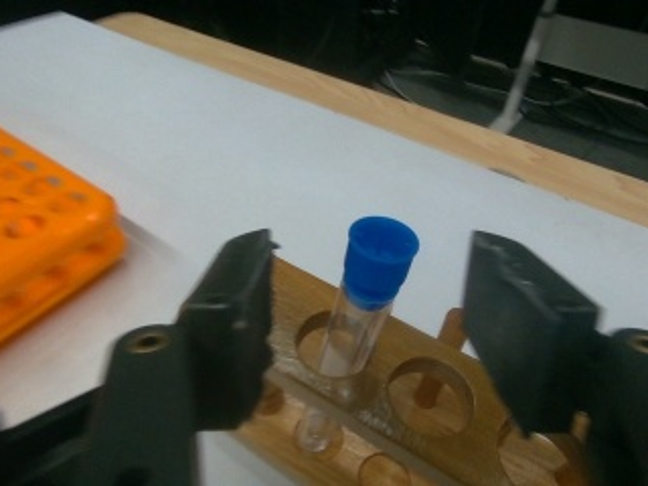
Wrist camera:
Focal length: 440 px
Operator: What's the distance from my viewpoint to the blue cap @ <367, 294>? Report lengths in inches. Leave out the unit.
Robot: 4.1
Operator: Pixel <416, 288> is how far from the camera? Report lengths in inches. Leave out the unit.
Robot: 10.0
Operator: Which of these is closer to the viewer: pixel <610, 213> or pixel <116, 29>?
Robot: pixel <610, 213>
